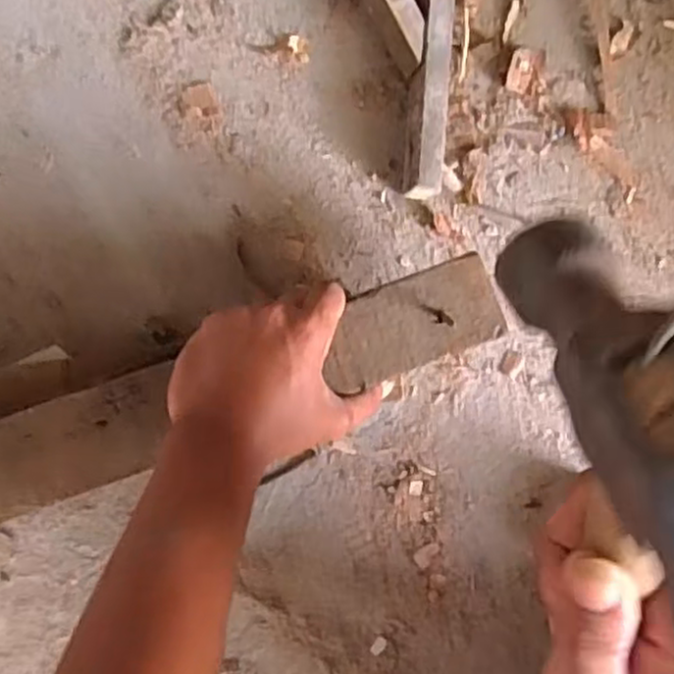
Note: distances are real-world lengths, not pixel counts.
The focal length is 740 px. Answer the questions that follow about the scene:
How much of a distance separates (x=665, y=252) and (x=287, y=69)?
315 mm

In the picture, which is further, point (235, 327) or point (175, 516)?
point (235, 327)

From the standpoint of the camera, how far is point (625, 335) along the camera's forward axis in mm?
161

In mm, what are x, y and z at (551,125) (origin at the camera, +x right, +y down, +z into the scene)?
(161, -159, 555)

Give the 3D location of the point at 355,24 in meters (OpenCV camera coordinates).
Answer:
(0.014, -0.236, 0.556)

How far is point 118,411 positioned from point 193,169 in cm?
19.5

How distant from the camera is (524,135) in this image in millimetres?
554

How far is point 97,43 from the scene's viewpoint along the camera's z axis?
0.543 m

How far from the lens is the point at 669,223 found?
0.561 m

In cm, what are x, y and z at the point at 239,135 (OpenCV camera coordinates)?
(-7.1, -14.8, 54.4)

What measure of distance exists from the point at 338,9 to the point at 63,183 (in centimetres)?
24.2

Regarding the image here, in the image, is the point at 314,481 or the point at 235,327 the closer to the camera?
the point at 235,327

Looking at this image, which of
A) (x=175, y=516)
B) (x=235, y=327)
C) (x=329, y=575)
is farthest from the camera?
(x=329, y=575)

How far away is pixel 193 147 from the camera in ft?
1.777

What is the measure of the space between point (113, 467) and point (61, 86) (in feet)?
0.942

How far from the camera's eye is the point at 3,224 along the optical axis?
1.735ft

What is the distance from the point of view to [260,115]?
0.546 meters

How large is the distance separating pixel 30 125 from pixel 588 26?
0.422 metres

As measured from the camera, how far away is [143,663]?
278 mm

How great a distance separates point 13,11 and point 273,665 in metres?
0.506

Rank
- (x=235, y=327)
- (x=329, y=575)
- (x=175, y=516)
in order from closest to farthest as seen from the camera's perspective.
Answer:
1. (x=175, y=516)
2. (x=235, y=327)
3. (x=329, y=575)

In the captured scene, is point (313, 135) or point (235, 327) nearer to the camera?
point (235, 327)

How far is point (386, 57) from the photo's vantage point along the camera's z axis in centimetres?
54.8
